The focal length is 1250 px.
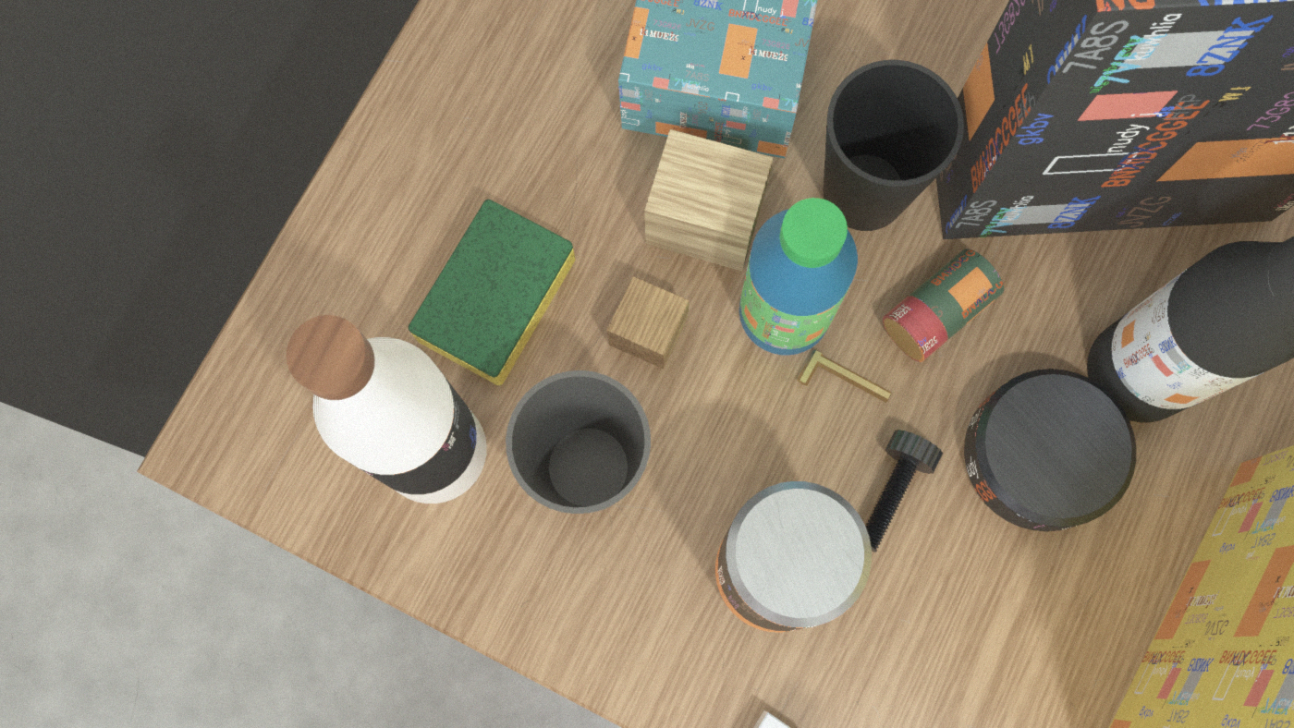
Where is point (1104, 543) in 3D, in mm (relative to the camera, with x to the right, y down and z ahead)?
(250, 98, 685)

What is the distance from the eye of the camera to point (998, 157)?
60.5 centimetres

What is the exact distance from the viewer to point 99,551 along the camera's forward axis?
1598 mm

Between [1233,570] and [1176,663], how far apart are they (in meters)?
0.05

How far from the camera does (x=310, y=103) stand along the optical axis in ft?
3.56

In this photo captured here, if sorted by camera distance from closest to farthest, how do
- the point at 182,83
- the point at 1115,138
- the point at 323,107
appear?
the point at 1115,138 → the point at 182,83 → the point at 323,107

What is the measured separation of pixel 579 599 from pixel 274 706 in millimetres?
1013

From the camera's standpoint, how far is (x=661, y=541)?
2.257 feet

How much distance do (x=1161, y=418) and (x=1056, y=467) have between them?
80mm

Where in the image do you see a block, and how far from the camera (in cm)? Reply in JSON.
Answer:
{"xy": [648, 322], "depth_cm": 68.1}

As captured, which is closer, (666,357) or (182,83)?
(666,357)

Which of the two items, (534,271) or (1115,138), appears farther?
(534,271)

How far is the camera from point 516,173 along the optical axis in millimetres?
738

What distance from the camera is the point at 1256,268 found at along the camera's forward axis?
0.54m

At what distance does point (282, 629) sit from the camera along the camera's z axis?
5.162 ft

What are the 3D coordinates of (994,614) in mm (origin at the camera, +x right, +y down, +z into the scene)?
(187, 136, 677)

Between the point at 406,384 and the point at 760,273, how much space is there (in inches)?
7.29

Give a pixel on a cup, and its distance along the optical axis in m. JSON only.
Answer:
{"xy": [578, 442], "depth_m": 0.697}

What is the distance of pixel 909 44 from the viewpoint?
75.4cm
